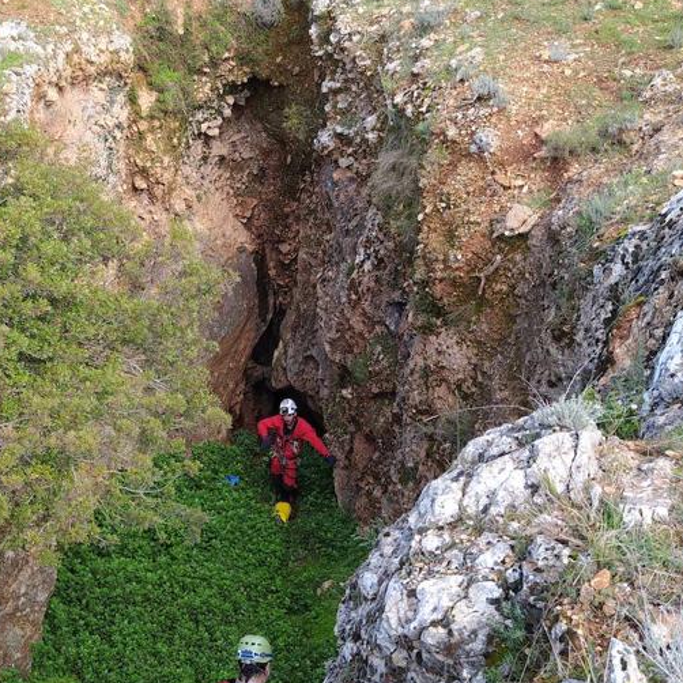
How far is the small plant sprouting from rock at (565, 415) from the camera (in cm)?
444.5
